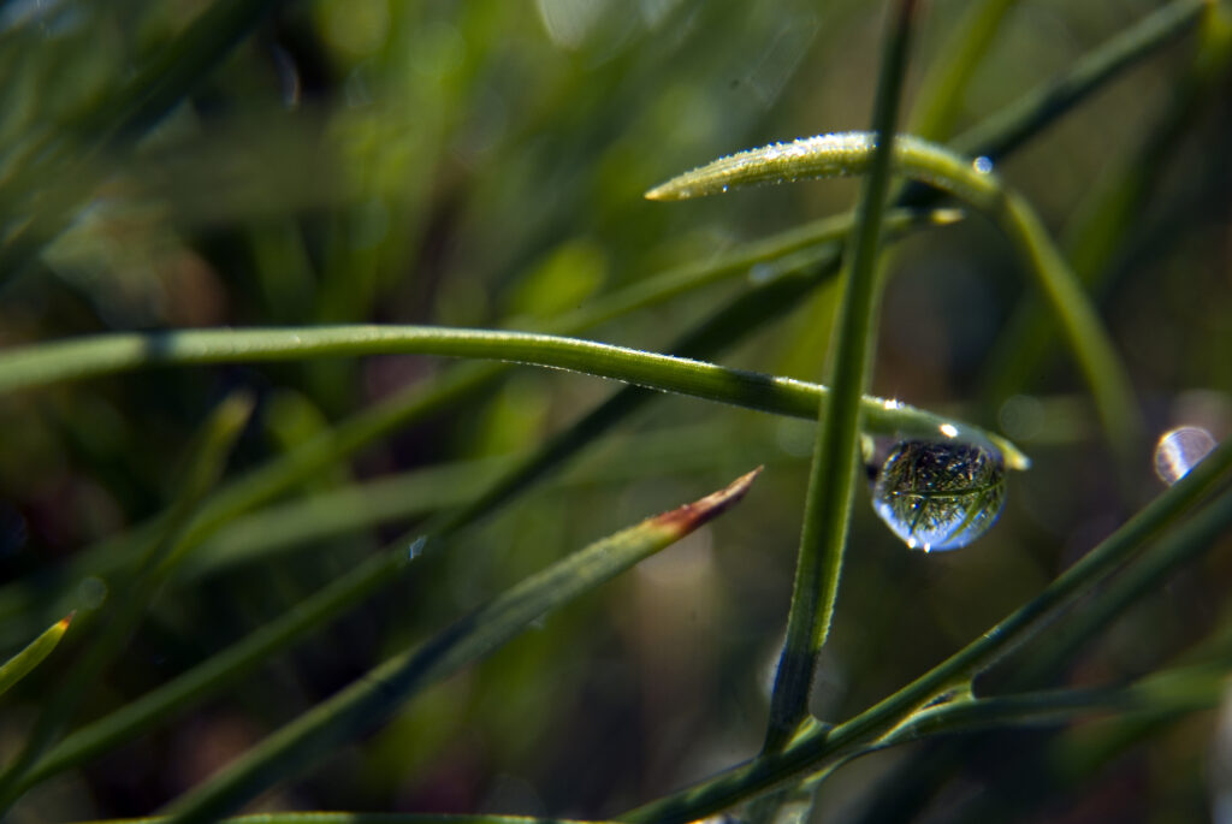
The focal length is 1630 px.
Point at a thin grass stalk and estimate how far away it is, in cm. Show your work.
Position in the image: (439, 528)
Edges: (33, 780), (823, 277)
Span in pixels = √((823 - 33)² + (780 - 277)²) = 937 px
True span ≈ 2.0 cm
Depth = focal length × true span / span in pixels = 1630 × 2.0 / 937 = 3.5 cm
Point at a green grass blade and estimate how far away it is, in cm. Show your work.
Position in the image: (445, 658)
Edges: (173, 820), (756, 470)
Span in pixels = √((756 - 173)² + (820 - 470)²) = 680 px
True span ≈ 1.4 cm
Depth = focal length × true span / span in pixels = 1630 × 1.4 / 680 = 3.4 cm
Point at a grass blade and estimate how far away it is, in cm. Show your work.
Position in the image: (976, 195)
Edges: (747, 150), (1135, 402)
Span in pixels = √((1135 - 747)² + (402 - 150)²) = 463 px
True span ≈ 1.0 cm
Depth = focal length × true span / span in pixels = 1630 × 1.0 / 463 = 3.5 cm
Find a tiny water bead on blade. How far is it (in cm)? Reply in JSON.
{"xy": [940, 493], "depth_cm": 3.8}
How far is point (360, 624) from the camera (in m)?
0.050
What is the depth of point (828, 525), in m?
0.030
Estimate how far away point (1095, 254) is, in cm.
4.8
